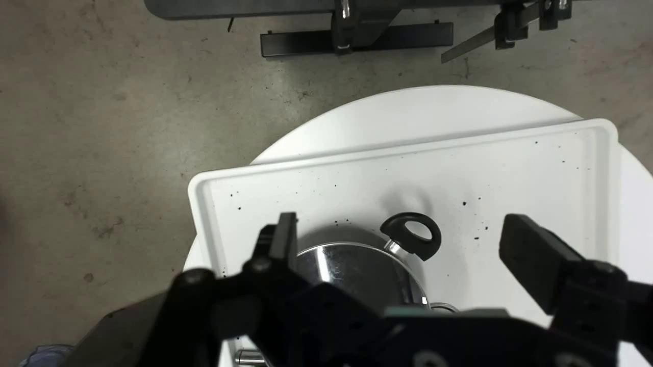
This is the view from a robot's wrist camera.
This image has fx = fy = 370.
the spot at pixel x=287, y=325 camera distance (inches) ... 3.8
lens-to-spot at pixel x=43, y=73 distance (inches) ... 54.5
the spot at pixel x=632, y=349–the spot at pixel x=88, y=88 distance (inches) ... 67.8
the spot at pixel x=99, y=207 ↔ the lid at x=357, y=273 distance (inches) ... 51.7
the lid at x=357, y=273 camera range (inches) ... 23.8
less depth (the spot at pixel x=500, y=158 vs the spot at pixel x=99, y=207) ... spot at pixel x=500, y=158
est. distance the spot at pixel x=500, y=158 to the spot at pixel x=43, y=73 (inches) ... 62.4
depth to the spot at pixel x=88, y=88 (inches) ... 54.9
